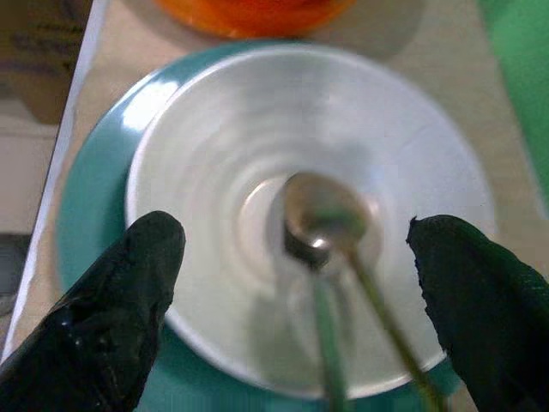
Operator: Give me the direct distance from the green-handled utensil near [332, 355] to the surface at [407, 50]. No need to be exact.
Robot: It comes to 23 centimetres.
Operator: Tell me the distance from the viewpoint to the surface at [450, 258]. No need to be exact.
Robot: Approximately 8 centimetres.
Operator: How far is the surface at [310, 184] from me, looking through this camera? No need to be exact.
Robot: It's 19 centimetres away.
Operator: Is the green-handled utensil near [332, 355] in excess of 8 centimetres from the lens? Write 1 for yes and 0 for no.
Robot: 1
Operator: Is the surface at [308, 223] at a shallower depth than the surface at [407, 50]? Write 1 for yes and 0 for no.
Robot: 1
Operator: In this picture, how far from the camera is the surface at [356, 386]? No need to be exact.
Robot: Looks like 12 centimetres.
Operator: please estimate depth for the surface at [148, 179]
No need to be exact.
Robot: About 14 centimetres from the camera.
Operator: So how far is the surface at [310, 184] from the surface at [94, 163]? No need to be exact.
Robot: It comes to 11 centimetres.
